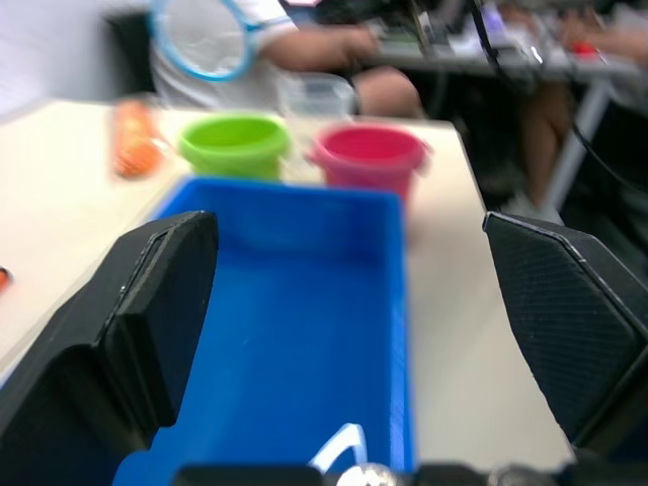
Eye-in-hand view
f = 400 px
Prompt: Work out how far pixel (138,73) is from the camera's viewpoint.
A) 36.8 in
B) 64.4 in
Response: A

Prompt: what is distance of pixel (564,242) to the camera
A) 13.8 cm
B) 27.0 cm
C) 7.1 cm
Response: C

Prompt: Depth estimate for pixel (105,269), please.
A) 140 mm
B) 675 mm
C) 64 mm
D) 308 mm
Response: C

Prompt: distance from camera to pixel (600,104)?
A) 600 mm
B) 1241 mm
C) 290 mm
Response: B

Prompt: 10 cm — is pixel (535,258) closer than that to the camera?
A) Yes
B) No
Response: A

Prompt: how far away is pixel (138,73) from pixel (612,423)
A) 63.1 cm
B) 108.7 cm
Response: B

